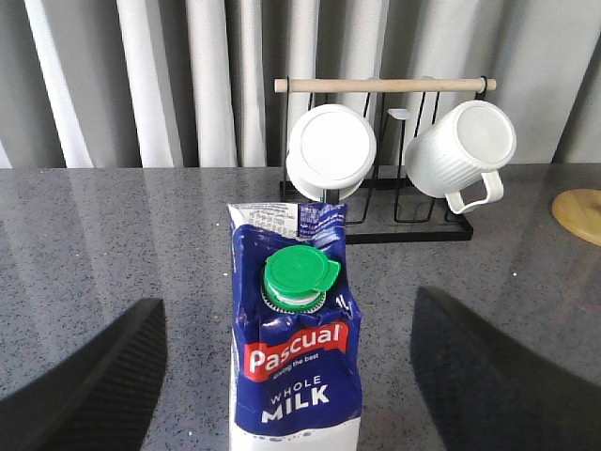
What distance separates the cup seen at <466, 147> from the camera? 46.1 cm
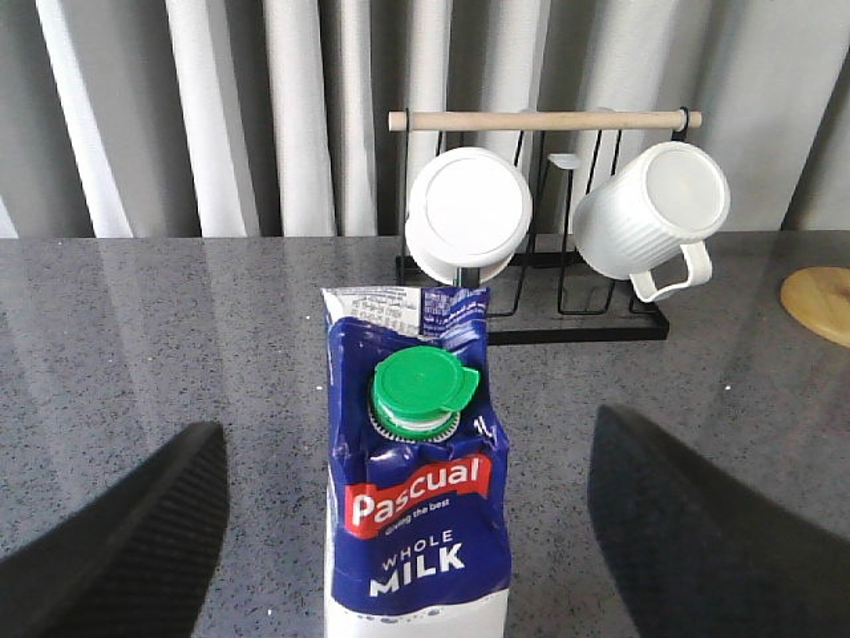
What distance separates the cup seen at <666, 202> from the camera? 46.5 cm
